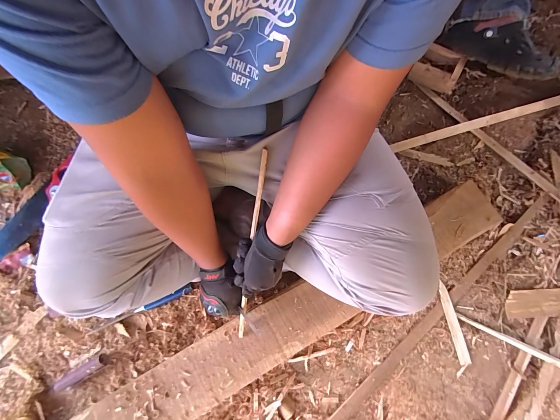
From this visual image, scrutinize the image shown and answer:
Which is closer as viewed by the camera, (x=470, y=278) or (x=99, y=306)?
(x=99, y=306)

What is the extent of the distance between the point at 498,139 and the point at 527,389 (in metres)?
0.594

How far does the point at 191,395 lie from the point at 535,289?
0.788m

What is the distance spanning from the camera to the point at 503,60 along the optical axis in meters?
0.703

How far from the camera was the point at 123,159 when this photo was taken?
0.299 metres

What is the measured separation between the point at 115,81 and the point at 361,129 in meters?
0.278

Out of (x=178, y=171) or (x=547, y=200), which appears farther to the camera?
(x=547, y=200)

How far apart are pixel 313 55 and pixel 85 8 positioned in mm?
191

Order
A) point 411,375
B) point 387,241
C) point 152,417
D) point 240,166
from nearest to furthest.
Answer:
point 387,241 → point 240,166 → point 152,417 → point 411,375

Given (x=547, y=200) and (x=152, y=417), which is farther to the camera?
(x=547, y=200)

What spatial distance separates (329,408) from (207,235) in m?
0.467

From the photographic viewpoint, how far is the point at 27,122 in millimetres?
727

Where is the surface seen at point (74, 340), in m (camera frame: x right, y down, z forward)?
(-0.445, 0.283, 0.570)

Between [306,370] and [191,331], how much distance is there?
0.272 metres

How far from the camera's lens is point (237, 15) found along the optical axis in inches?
9.12

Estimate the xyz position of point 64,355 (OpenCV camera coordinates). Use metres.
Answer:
(-0.473, 0.319, 0.579)

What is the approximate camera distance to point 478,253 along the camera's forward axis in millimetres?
623

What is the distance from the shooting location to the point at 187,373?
527mm

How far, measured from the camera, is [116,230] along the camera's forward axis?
0.426 m

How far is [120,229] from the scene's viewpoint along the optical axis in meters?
0.428

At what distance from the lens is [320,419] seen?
56.5 centimetres

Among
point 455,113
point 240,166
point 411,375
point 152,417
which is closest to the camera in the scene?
point 240,166

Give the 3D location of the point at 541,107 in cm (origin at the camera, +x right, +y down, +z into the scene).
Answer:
(71.3, -27.9, 71.9)
